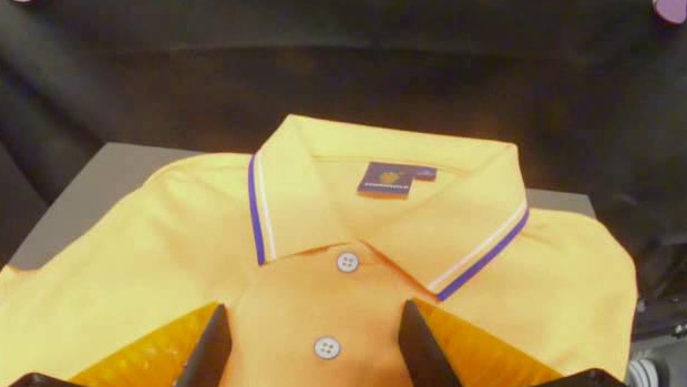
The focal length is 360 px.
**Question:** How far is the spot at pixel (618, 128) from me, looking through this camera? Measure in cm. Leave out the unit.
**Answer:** 50.9

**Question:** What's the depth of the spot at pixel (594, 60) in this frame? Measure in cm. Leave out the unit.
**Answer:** 42.4

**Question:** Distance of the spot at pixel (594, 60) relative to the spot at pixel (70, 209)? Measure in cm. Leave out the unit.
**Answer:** 68.2

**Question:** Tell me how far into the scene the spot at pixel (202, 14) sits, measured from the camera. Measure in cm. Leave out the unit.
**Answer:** 41.9

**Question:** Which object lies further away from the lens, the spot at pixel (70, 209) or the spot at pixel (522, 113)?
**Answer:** spot at pixel (522, 113)

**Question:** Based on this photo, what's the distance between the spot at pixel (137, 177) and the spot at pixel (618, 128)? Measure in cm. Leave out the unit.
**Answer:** 73.5

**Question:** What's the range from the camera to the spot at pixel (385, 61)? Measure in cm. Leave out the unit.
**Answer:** 47.5

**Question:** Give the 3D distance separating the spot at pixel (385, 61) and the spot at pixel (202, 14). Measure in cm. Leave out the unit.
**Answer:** 27.7

